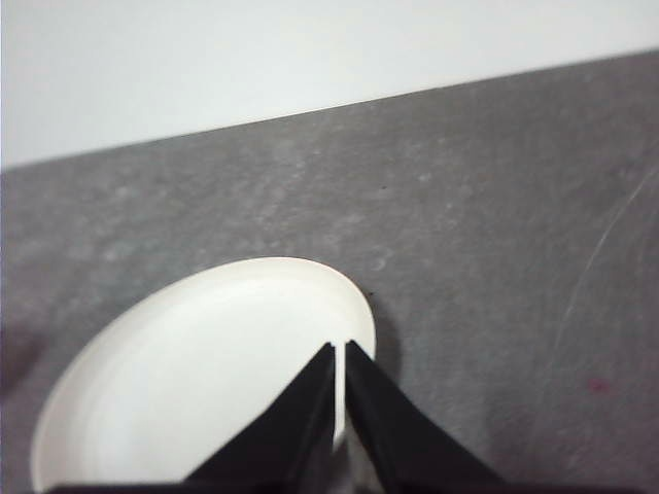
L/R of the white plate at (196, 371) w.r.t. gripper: Left.
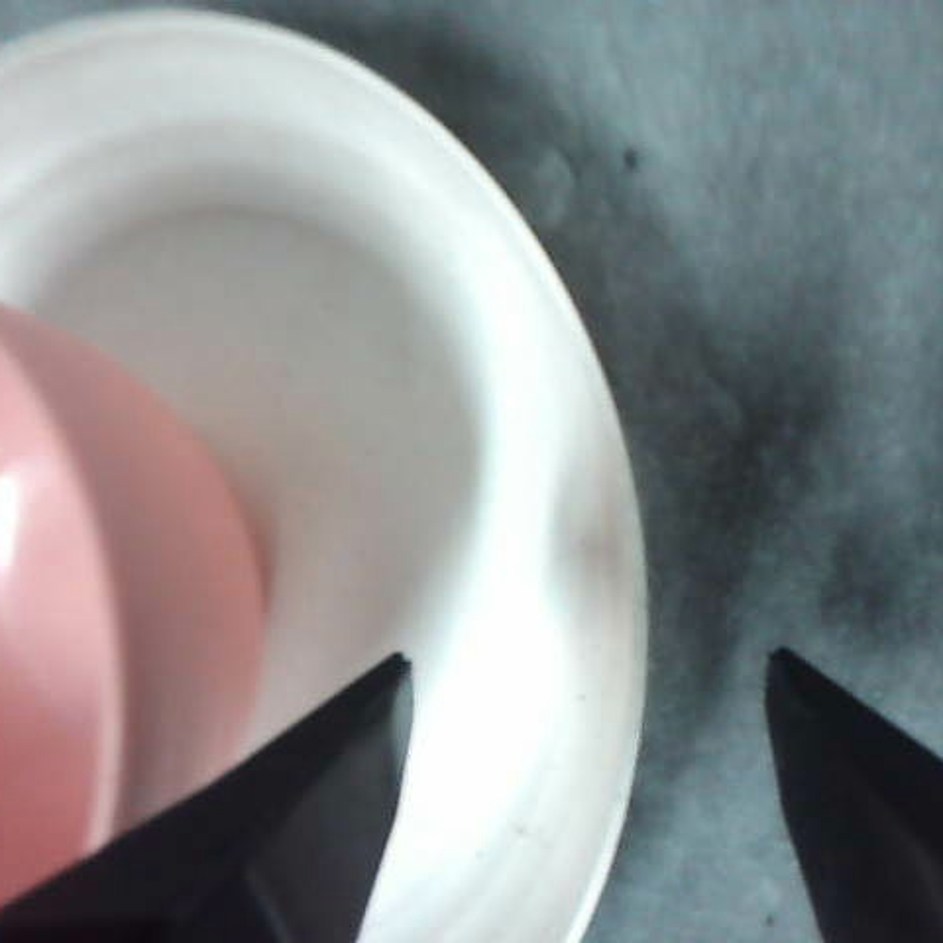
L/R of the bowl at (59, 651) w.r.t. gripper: Left.
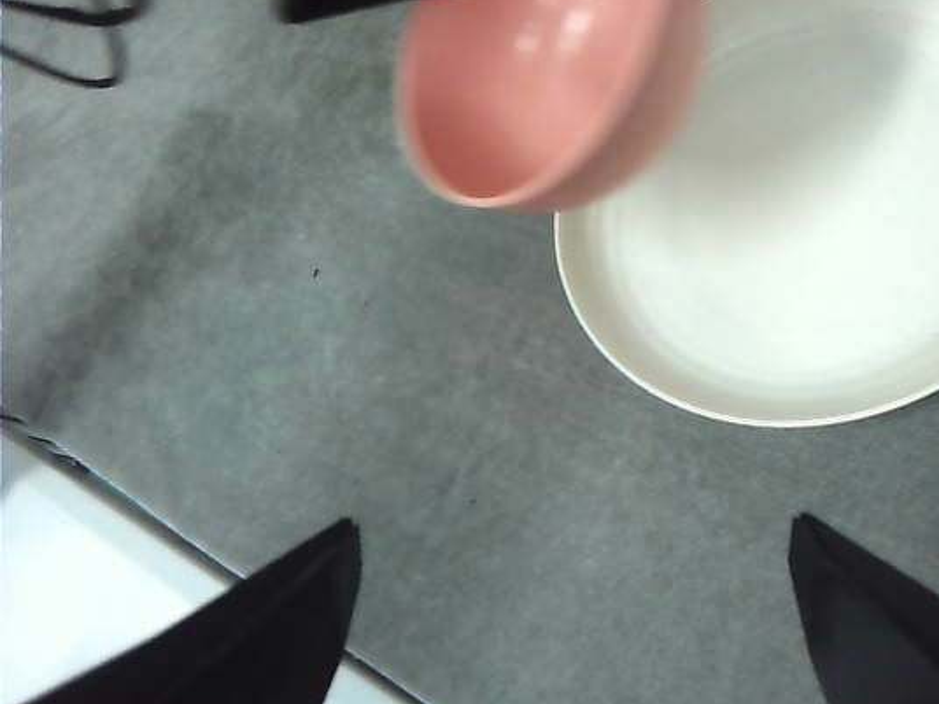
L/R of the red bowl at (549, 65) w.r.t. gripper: Left.
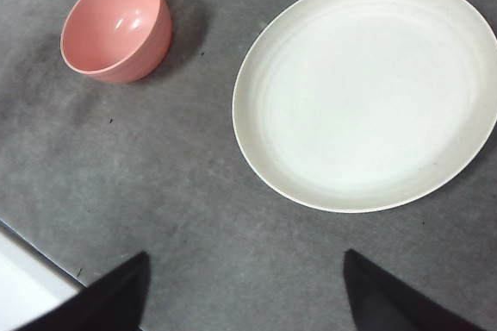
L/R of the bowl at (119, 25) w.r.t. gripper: Left.
